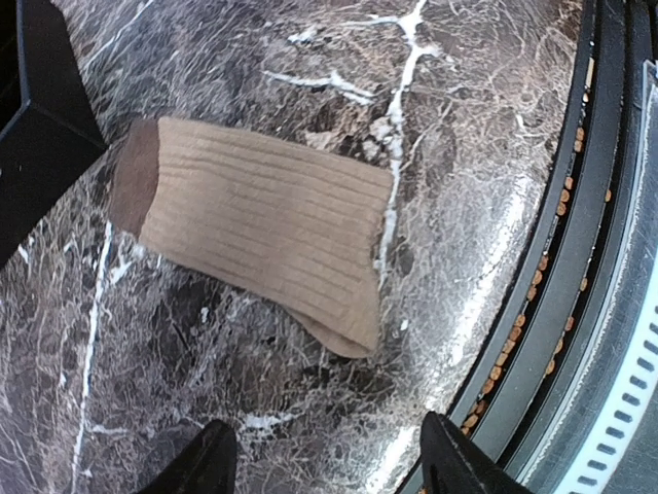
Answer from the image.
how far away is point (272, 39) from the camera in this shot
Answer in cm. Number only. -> 20
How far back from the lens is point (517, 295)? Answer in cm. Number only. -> 16
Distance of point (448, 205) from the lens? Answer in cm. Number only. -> 17
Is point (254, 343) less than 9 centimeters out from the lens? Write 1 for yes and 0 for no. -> 0
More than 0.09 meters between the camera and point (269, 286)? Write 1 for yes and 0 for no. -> 1
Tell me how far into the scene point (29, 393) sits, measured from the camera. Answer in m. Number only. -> 0.20
